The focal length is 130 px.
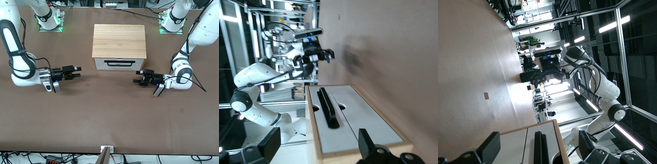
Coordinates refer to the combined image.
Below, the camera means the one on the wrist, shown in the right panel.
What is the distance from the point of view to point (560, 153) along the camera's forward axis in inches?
10.62

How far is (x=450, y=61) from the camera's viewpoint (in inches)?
12.11

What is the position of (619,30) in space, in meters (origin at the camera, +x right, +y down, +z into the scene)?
(0.772, -0.583, 1.437)

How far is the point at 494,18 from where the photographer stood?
31.27 inches

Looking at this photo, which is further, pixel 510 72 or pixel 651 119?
pixel 651 119

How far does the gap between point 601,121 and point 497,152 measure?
778 mm

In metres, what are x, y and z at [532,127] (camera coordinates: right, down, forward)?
(-0.051, 0.135, 0.409)

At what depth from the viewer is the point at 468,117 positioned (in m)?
0.323

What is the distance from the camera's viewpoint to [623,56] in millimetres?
1494

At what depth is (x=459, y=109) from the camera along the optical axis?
0.298 metres

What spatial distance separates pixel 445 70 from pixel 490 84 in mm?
223

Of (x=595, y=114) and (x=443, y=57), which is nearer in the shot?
(x=443, y=57)

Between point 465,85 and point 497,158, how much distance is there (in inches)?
7.84

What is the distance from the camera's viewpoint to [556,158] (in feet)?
0.883

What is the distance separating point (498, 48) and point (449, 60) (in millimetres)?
457

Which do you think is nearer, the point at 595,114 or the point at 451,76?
the point at 451,76

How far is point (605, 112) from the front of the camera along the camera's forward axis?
788 mm
